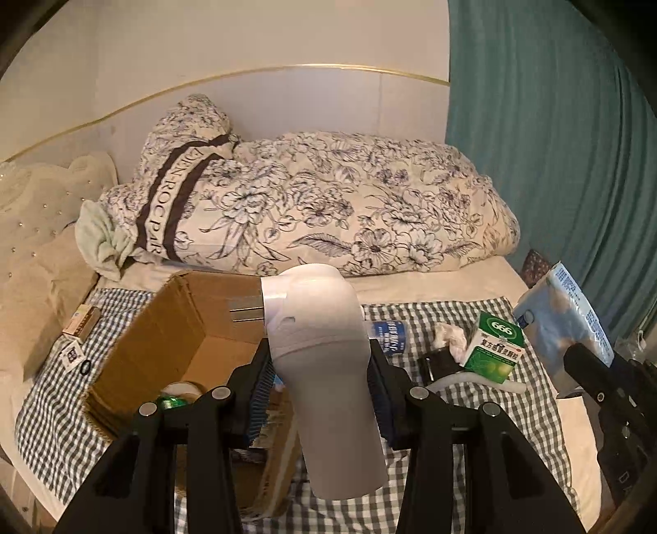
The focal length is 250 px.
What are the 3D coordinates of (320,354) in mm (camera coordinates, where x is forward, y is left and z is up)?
(89, -1, -26)

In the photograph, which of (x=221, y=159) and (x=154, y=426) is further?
(x=221, y=159)

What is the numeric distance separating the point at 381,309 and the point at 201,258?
1.336 ft

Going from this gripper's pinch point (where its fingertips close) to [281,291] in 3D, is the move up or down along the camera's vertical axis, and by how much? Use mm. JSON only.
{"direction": "up", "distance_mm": 31}

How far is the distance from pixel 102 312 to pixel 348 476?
2.245 ft

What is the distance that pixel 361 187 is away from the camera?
621 millimetres

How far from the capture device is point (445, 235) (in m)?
0.56

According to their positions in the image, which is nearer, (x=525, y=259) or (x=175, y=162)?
(x=175, y=162)

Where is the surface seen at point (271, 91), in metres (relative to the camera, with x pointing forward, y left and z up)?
(0.929, 0.222, 0.893)

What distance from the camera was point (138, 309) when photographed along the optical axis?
47.6 centimetres

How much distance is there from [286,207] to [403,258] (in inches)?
11.23

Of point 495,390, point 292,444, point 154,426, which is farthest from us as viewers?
point 495,390

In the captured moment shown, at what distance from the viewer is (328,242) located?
533 millimetres

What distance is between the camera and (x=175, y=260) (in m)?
0.55

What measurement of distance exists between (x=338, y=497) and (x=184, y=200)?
1.961 ft

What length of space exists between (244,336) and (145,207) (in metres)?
0.41

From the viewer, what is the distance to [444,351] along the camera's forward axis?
356 mm

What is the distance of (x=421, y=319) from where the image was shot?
46.4 centimetres

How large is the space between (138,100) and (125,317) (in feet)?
4.50

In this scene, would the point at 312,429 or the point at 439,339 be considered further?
the point at 439,339

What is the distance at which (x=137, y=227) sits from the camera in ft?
1.64

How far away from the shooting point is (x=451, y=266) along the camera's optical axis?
580 millimetres

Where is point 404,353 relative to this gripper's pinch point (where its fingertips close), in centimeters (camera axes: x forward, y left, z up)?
(28.3, -15.0, -9.1)

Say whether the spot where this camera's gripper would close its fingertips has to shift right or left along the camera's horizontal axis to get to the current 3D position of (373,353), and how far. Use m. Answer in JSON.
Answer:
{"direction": "right", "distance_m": 0.023}

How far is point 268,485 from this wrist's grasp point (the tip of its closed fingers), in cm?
12.6

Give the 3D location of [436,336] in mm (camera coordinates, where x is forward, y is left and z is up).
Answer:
(370, -190, -87)

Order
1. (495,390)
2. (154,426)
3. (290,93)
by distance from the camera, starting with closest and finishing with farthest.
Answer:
(154,426) < (495,390) < (290,93)
